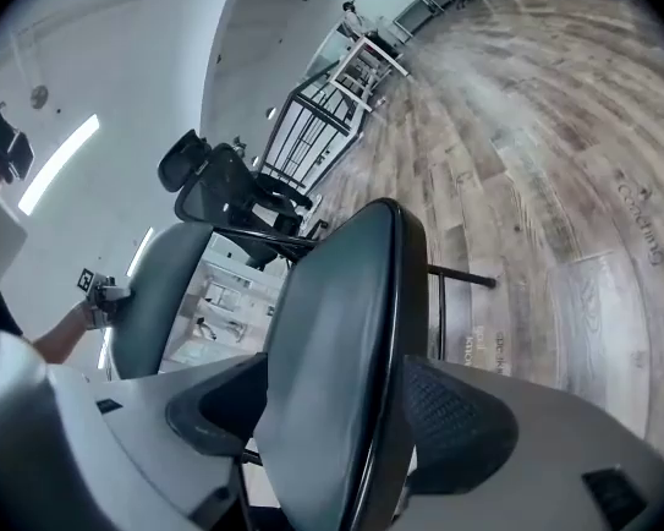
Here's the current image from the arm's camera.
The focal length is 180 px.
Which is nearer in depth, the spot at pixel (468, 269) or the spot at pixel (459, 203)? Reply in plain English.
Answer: In this photo, of the spot at pixel (468, 269) and the spot at pixel (459, 203), the one closer to the camera is the spot at pixel (468, 269).
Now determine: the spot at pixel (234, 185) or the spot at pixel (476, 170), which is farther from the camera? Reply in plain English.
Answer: Of the spot at pixel (234, 185) and the spot at pixel (476, 170), the more remote from the camera is the spot at pixel (234, 185).
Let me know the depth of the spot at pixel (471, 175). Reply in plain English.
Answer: The z-distance from the camera to the spot at pixel (471, 175) is 0.552 metres.
